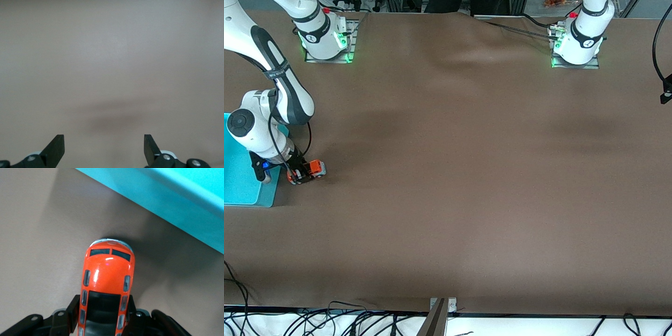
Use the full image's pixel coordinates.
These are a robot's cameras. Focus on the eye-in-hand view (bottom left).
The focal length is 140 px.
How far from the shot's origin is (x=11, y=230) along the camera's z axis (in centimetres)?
16.8

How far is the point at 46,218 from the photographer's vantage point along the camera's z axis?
164 millimetres

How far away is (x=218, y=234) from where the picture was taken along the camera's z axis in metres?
0.099

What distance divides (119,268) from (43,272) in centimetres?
11.0

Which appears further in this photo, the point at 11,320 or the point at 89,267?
the point at 11,320

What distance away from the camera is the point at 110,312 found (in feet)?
0.385

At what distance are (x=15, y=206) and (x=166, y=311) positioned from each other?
0.227m

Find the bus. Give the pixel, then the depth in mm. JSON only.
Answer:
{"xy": [106, 280], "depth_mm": 115}

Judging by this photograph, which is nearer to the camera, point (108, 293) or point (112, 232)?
point (108, 293)

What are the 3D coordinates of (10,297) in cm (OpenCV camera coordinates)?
(-13.8, 6.0, 17.9)

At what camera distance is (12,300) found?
0.589 ft

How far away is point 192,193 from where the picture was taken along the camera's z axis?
6.3 cm

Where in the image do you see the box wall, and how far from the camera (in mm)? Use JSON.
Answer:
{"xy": [181, 199], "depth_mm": 75}

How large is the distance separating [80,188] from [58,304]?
14.8 cm

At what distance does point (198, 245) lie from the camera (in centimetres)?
15.8

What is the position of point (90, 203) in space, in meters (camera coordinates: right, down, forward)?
(-0.026, -0.058, 0.159)

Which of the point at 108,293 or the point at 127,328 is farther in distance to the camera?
the point at 108,293

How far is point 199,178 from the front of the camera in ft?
0.492

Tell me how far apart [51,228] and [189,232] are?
15.9 cm
